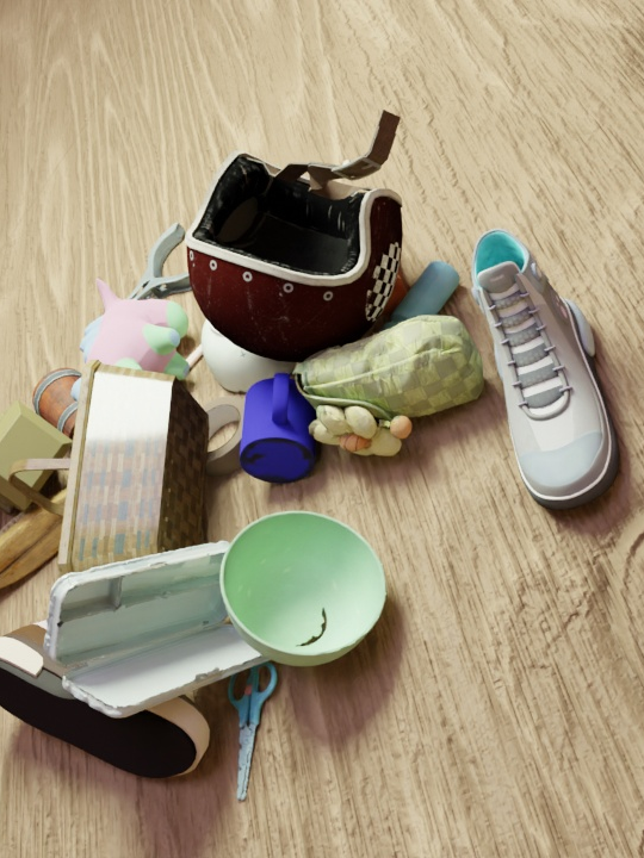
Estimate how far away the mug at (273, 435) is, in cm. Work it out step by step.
Edge pixels: (277, 373), (277, 483)
Actual span parallel to the image plane: about 11.7 cm
Span in the image = 483 - 373 = 110 px
Focal length: about 1090 px
Depth = focal length * actual span / span in the image = 1090 * 11.7 / 110 = 115.9 cm
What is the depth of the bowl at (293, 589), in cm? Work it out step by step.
Edge pixels: (220, 589), (387, 589)
Actual span parallel to the image plane: about 15.3 cm
Span in the image = 387 - 220 = 167 px
Depth = focal length * actual span / span in the image = 1090 * 15.3 / 167 = 99.9 cm
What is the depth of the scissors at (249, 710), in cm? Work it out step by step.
Edge pixels: (274, 664), (236, 799)
Actual span parallel to the image plane: about 13.0 cm
Span in the image = sqrt((274 - 236)^2 + (799 - 664)^2) = 140 px
Depth = focal length * actual span / span in the image = 1090 * 13.0 / 140 = 101.2 cm
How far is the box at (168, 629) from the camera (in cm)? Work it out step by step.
Edge pixels: (44, 653), (222, 596)
Actual span parallel to the image plane: about 17.2 cm
Span in the image = sqrt((222 - 44)^2 + (653 - 596)^2) = 187 px
Depth = focal length * actual span / span in the image = 1090 * 17.2 / 187 = 100.3 cm
